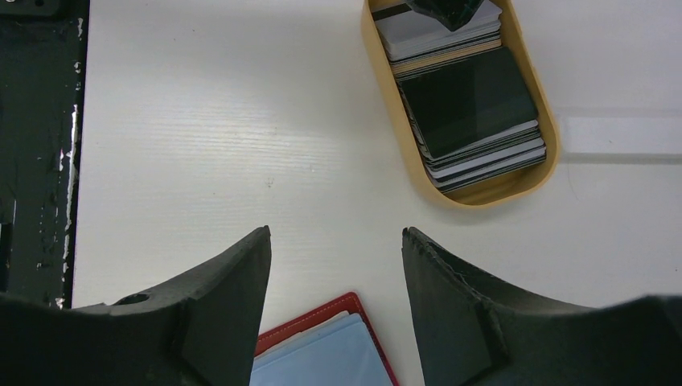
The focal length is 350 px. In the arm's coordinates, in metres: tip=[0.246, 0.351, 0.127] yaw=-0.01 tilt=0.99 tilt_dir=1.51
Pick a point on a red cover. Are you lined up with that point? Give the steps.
Red cover: pixel (347, 303)
Where the gripper would land if it went straight down: (326, 231)
Gap right in the image ≈ 0.016 m
Gap up in the image ≈ -0.053 m
Image right, in the arm's axes = (cos(yaw), sin(yaw)) = (cos(-0.01), sin(-0.01)) = (1.000, -0.010)
Image up, in the arm's axes = (-sin(yaw), cos(yaw)) = (0.010, 1.000)
Move = gap right × image right + gap up × image up = 0.016 × (1.000, -0.010) + (-0.053) × (0.010, 1.000) = (0.015, -0.053) m
Goal = tip + move = (0.246, 0.351) + (0.015, -0.053) = (0.261, 0.298) m
Distance to move = √(0.015² + (-0.053)²) = 0.055 m
Lined up (within 0.02 m)? 0.055 ≥ 0.02, so no
